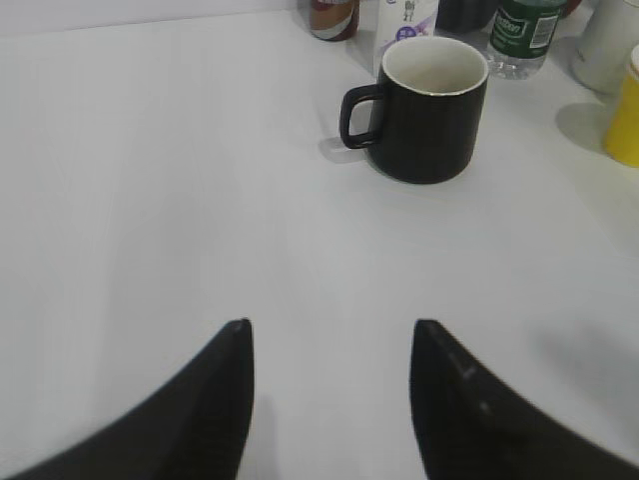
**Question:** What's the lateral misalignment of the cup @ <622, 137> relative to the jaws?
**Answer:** right: 249 millimetres

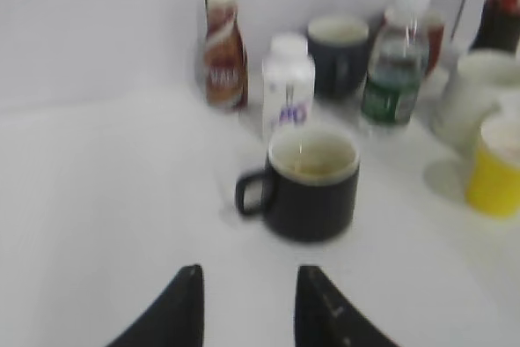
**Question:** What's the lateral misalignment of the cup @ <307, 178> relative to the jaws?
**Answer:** right: 53 millimetres

